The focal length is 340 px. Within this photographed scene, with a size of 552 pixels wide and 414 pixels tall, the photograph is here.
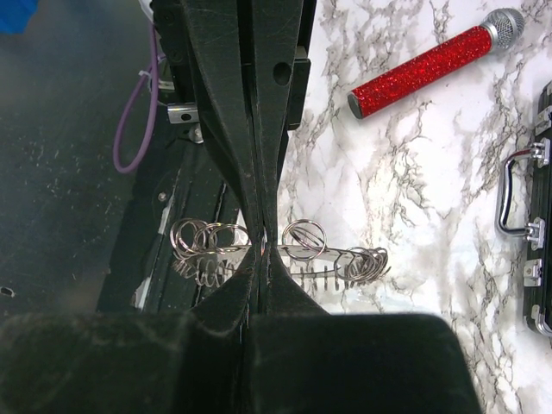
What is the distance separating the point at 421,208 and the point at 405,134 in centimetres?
10.0

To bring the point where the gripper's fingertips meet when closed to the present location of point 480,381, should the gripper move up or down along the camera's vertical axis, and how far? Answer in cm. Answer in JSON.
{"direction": "down", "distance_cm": 16.4}

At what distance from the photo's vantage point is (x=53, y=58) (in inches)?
21.36

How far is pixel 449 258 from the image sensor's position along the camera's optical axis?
39.1 cm

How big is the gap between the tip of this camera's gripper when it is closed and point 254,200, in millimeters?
26

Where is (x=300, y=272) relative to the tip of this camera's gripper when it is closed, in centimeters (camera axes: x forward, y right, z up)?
(25.1, 3.2, -5.6)

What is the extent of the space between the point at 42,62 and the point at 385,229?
1.942 ft

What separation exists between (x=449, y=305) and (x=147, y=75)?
512mm

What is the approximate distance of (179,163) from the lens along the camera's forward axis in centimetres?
46.5

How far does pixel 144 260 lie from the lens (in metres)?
0.436

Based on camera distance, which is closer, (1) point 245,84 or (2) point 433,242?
(1) point 245,84

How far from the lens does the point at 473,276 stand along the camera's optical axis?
38.3cm

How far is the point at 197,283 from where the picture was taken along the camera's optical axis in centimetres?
42.3

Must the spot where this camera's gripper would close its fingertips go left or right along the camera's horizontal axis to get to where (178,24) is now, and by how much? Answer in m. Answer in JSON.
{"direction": "left", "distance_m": 0.038}

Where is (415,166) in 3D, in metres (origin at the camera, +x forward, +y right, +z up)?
(0.424, 0.172, 0.053)

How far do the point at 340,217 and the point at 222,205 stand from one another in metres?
0.154

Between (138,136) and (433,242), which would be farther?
(138,136)

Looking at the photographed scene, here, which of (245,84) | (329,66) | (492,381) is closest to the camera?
(245,84)

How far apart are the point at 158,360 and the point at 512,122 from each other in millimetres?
512

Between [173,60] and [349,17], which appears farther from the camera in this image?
[349,17]

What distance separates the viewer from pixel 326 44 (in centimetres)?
48.6

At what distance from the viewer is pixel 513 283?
0.376 m

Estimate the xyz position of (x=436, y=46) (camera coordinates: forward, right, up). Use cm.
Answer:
(42.7, 20.2, 20.7)

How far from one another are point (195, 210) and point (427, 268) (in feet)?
0.970

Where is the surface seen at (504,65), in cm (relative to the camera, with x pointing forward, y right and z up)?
(44.3, 30.0, 19.0)

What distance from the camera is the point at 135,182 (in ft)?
1.529

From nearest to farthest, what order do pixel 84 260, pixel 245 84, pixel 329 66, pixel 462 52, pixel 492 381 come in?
pixel 245 84
pixel 492 381
pixel 462 52
pixel 84 260
pixel 329 66
